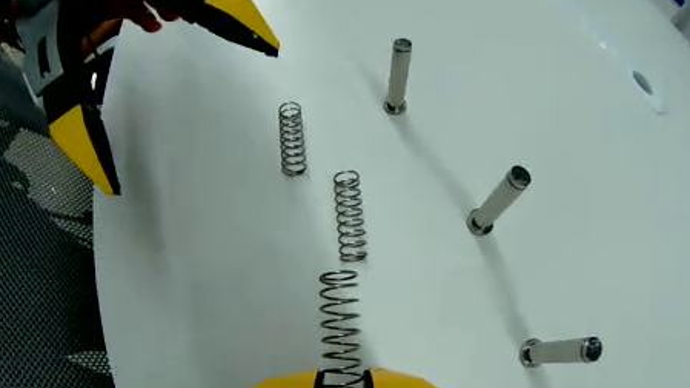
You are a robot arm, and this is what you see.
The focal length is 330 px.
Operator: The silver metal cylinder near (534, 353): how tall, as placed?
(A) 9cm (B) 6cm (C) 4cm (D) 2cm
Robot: (B) 6cm
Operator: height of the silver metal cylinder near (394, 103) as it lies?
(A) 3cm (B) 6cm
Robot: (B) 6cm
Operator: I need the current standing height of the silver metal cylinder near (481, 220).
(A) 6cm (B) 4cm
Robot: (A) 6cm
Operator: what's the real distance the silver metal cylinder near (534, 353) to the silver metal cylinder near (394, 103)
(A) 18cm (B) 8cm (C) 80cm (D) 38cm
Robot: (A) 18cm
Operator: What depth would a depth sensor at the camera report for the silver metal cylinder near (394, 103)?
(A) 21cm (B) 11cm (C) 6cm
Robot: (A) 21cm
